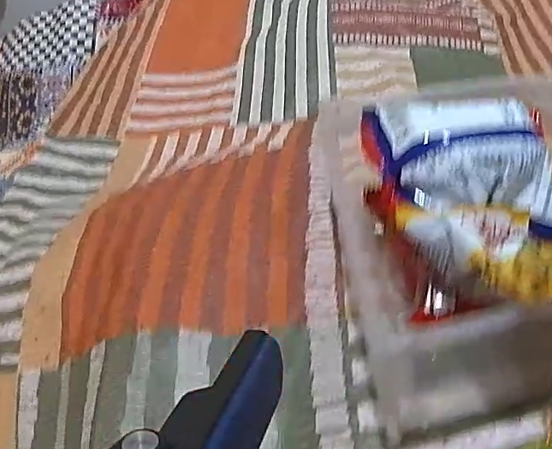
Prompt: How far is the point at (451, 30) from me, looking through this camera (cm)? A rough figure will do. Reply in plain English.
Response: The camera is 56 cm from the point at (451, 30).

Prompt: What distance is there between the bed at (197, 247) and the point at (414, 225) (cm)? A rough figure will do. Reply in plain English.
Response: Looks like 15 cm.

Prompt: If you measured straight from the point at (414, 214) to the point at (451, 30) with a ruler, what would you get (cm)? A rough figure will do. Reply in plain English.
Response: My estimate is 44 cm.

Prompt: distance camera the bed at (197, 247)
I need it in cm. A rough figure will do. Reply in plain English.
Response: It's 32 cm away.

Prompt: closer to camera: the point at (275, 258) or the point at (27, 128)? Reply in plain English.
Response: It looks like the point at (275, 258) is nearer.

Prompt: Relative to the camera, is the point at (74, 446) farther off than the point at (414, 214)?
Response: Yep

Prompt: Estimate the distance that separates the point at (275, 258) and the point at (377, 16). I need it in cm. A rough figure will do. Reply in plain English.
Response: About 40 cm apart.

